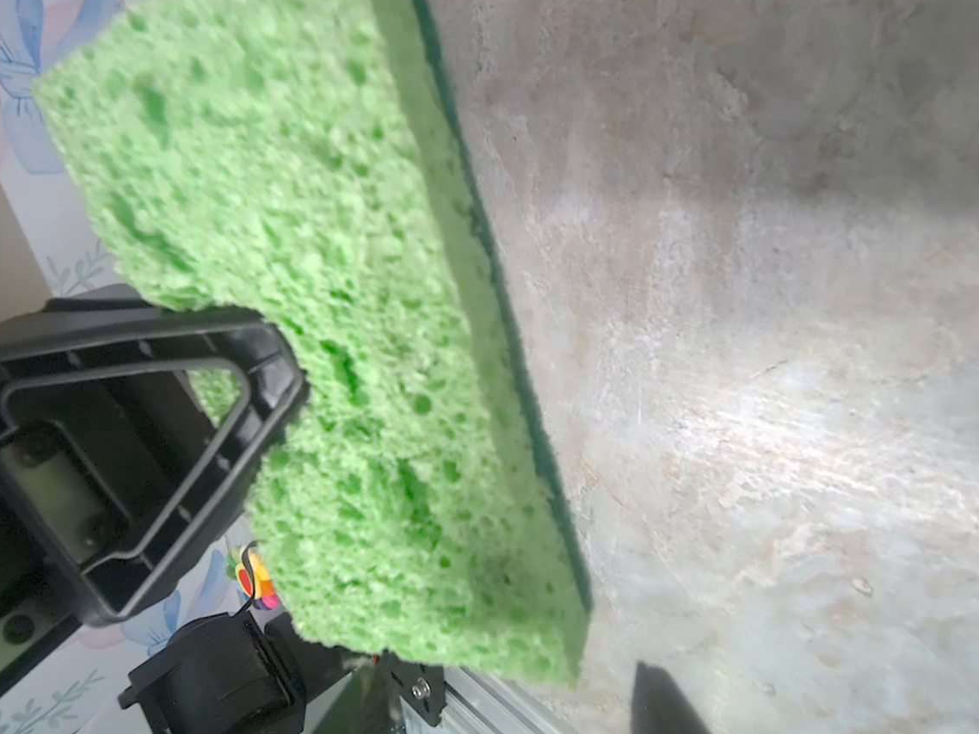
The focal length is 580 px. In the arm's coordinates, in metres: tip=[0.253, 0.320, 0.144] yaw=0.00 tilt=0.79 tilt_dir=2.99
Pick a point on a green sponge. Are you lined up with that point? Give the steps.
Green sponge: at (251, 120)
Going straight down, the gripper lands at: (530, 675)
Error right in the picture ≈ -0.038 m
Error up in the picture ≈ 0.082 m
Picture right, in the arm's axes = (cos(yaw), sin(yaw)) = (cos(0.00), sin(0.00)) = (1.000, 0.000)
Picture up, in the arm's axes = (-sin(yaw), cos(yaw)) = (0.000, 1.000)
Move = error right * picture right + error up * picture up = -0.038 * (1.000, 0.000) + 0.082 * (0.000, 1.000) = (-0.038, 0.082) m
Target = tip + move = (0.253, 0.320) + (-0.038, 0.082) = (0.215, 0.402) m
Length of the move = sqrt((-0.038)^2 + 0.082^2) = 0.090 m
Lined up (within 0.02 m)? 0.090 >= 0.02, so no
